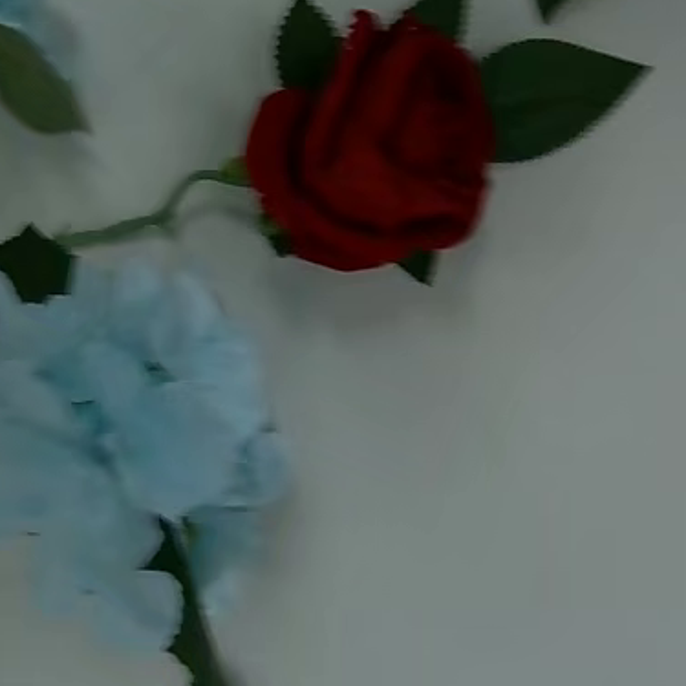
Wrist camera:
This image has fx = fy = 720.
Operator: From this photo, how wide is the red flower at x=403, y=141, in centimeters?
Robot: Close to 8.6 centimeters.
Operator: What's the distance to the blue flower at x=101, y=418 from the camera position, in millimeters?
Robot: Roughly 222 millimeters.
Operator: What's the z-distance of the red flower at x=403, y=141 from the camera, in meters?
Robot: 0.229 meters, roughly.
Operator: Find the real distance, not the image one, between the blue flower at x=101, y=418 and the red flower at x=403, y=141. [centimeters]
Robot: About 12.9 centimeters.
